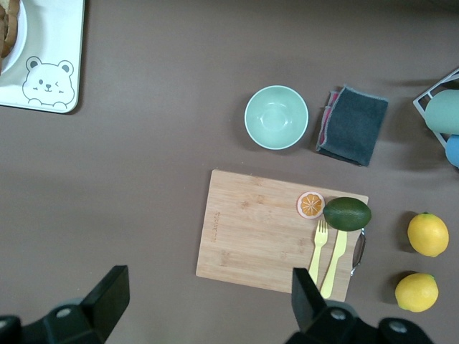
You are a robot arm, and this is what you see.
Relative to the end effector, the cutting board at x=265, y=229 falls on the right.
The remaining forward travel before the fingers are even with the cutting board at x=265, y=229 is 41.0 centimetres.
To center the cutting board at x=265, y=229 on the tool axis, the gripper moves 8.7 centimetres to the right and 10.7 centimetres down.
